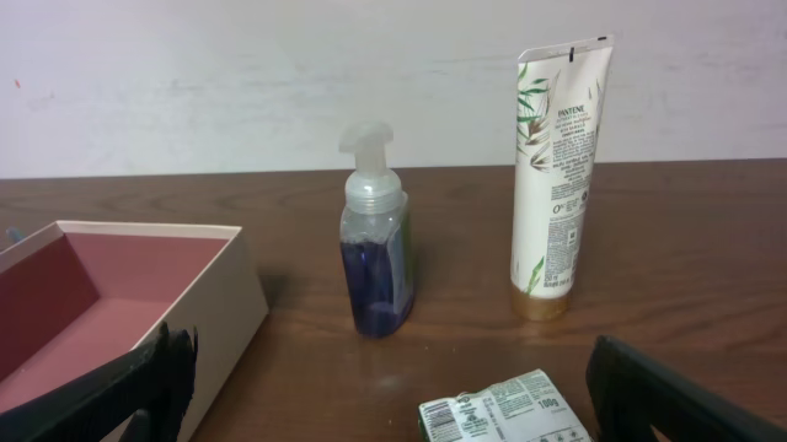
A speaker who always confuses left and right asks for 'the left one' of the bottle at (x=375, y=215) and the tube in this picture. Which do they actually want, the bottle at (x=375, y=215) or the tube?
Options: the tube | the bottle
the tube
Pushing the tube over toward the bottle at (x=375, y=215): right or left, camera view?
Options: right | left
left
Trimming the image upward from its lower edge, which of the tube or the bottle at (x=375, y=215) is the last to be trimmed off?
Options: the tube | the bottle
the tube
